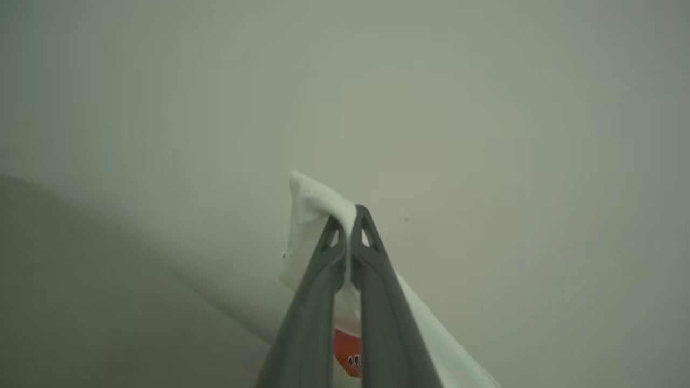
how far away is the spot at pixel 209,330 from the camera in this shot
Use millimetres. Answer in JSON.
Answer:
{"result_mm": 303}
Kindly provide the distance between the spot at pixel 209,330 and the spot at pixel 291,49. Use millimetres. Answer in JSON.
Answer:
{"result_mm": 385}
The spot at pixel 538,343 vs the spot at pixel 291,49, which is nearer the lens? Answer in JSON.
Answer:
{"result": "spot at pixel 291,49"}
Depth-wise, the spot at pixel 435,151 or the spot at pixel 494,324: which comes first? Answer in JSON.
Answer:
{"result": "spot at pixel 435,151"}
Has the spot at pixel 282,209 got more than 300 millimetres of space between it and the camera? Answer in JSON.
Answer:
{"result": true}
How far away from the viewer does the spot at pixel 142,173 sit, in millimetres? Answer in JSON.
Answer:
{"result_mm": 418}
